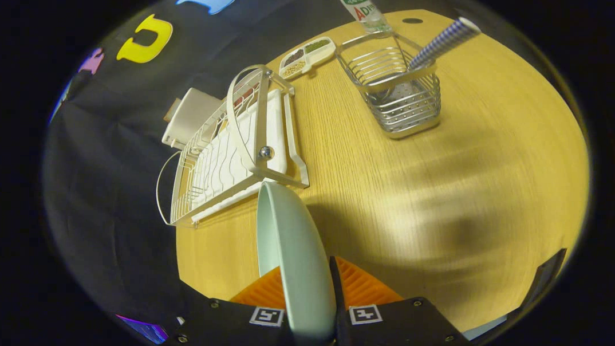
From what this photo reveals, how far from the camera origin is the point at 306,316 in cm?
5.9

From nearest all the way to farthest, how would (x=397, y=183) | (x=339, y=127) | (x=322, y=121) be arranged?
(x=397, y=183) → (x=339, y=127) → (x=322, y=121)

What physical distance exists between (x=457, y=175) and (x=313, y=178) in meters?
0.172

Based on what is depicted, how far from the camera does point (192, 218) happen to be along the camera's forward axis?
0.428m

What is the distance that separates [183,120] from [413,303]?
23.70 inches

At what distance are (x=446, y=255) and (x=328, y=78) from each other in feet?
1.183

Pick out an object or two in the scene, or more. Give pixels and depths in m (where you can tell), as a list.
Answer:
- pale green plate (290, 247): 0.086 m
- white box (190, 115): 0.454 m
- wire basket (398, 93)
- plastic bottle (362, 7)
- wooden table (462, 189): 0.128 m
- spoon (444, 41)

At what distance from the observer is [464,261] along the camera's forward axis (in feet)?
0.330

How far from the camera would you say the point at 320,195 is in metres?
0.227

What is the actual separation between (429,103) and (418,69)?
0.062 m

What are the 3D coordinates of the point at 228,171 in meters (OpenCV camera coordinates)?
(-0.169, -0.006, 0.379)

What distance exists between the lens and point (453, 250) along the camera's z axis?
0.369ft

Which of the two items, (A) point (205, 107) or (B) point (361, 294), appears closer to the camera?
(B) point (361, 294)

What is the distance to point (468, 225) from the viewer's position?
0.112 m

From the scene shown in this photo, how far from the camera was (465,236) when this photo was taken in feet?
0.360

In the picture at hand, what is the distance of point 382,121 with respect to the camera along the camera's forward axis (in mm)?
178

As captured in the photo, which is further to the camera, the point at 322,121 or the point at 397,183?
the point at 322,121

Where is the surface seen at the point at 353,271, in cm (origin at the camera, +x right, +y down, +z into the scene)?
(2.8, 7.1, 10.1)
